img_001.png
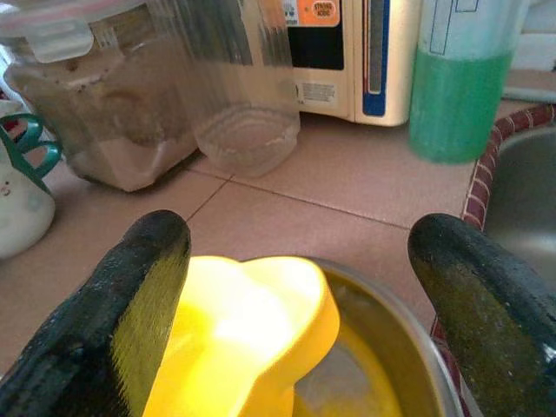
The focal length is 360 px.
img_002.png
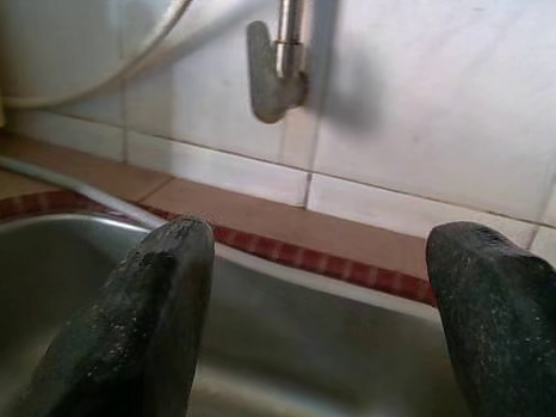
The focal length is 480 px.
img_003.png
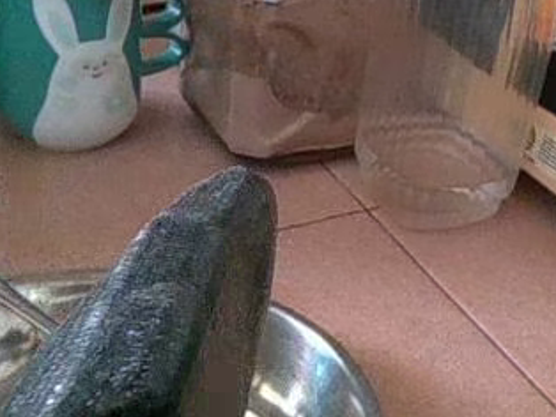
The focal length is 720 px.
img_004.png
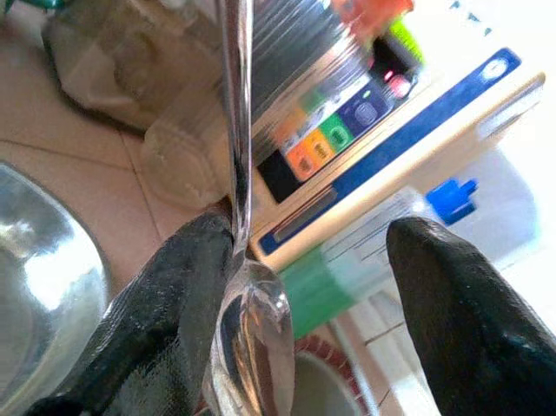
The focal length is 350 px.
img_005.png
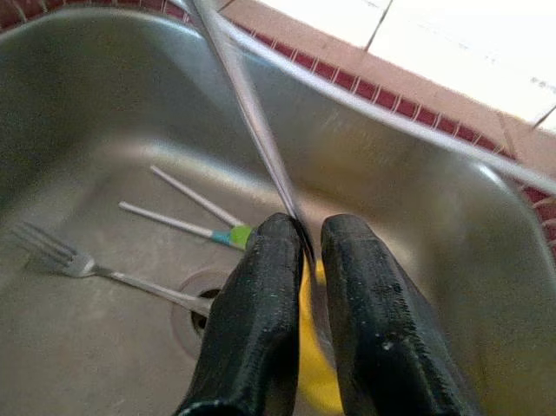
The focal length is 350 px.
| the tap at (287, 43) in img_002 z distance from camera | 34.5 cm |
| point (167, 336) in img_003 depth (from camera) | 6.5 cm |
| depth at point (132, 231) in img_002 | 40.4 cm |
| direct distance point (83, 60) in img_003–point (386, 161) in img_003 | 16.4 cm |
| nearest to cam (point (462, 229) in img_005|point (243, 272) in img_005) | point (243, 272) in img_005 |
